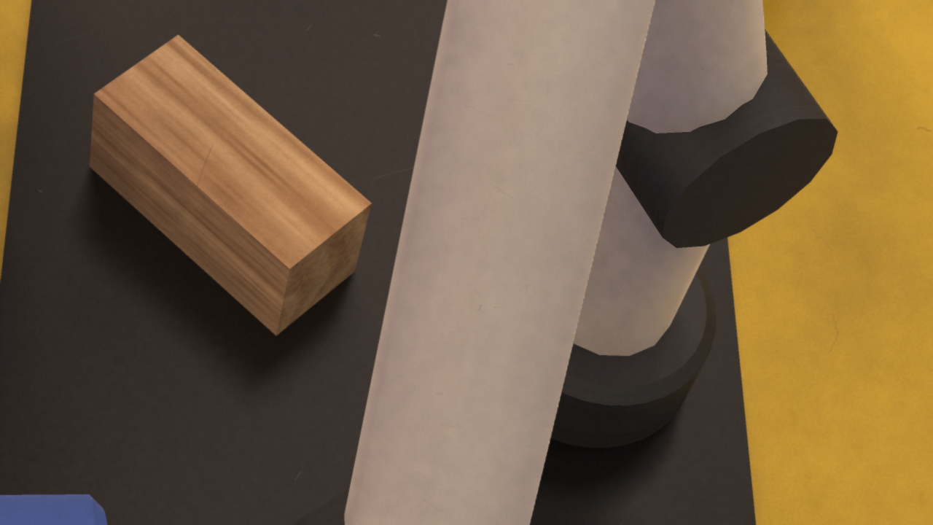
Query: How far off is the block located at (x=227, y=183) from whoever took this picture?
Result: 66.7 cm
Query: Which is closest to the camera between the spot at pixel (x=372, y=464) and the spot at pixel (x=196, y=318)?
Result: the spot at pixel (x=372, y=464)
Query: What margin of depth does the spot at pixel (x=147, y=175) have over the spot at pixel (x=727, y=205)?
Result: 10.1 cm
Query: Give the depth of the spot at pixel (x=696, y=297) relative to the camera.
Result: 68.0 cm
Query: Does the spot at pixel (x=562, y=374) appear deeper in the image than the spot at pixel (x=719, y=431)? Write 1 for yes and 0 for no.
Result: 0
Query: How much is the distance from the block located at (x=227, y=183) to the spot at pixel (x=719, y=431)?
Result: 17.2 cm
